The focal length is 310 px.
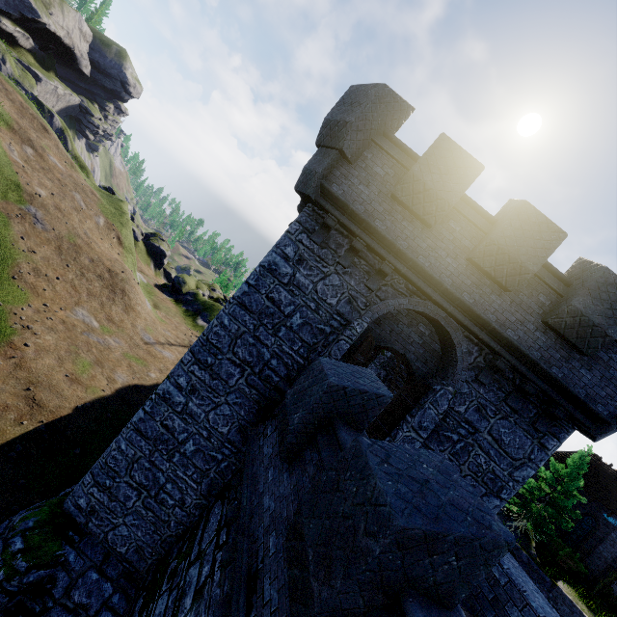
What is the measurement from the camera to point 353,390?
580cm

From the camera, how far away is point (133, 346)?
23.5 m

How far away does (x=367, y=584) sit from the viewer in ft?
9.42

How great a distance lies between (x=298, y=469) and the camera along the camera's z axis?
5613 mm

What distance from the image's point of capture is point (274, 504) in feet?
18.1

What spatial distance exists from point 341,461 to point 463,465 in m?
6.62

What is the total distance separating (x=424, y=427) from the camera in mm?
8539

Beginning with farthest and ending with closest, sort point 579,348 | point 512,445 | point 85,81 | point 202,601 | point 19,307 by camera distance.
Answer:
point 85,81
point 19,307
point 512,445
point 579,348
point 202,601

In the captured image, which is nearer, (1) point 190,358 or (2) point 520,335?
(2) point 520,335

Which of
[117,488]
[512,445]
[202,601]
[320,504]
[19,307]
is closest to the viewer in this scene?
[320,504]

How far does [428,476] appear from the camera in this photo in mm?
3648

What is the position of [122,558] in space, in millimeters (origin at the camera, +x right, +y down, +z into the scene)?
(-5668, 7641, 9422)

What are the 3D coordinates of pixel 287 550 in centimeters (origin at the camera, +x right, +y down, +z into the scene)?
(-27, 316, 402)

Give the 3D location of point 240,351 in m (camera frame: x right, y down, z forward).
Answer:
(-1.98, 1.25, 8.98)

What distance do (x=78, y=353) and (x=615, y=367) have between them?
24.3 metres

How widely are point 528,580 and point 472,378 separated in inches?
167

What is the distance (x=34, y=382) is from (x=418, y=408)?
692 inches

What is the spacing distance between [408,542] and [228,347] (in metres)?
7.03

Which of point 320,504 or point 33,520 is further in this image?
point 33,520

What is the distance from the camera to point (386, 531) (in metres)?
2.84

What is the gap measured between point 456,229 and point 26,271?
25.8 metres

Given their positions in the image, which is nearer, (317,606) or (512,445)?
(317,606)

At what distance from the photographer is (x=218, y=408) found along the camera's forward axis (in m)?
9.08
